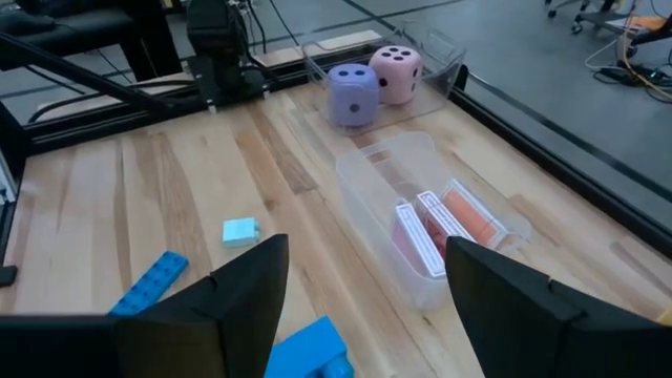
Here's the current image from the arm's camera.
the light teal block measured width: 1.7 in
